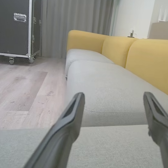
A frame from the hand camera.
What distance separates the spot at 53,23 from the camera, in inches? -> 133.7 in
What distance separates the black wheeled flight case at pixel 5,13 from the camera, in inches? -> 88.3 in
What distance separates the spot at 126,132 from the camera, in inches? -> 15.2 in
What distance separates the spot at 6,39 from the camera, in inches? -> 92.2 in
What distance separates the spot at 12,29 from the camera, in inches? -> 91.0 in
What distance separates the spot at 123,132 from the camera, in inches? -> 15.0 in
